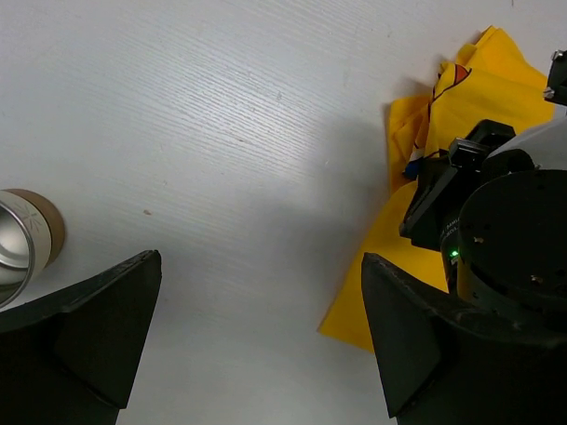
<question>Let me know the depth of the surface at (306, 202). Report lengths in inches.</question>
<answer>Looking through the camera, the surface at (306, 202) is about 13.5 in away.</answer>
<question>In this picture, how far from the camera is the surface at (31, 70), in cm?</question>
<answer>The camera sees the surface at (31, 70) at a depth of 27.4 cm.</answer>
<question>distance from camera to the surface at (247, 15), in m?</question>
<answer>The camera is separated from the surface at (247, 15) by 0.308 m.</answer>
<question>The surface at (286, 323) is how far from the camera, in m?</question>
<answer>Looking through the camera, the surface at (286, 323) is about 0.354 m away.</answer>
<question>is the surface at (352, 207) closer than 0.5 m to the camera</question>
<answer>yes</answer>
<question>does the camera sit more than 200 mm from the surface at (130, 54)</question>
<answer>yes</answer>
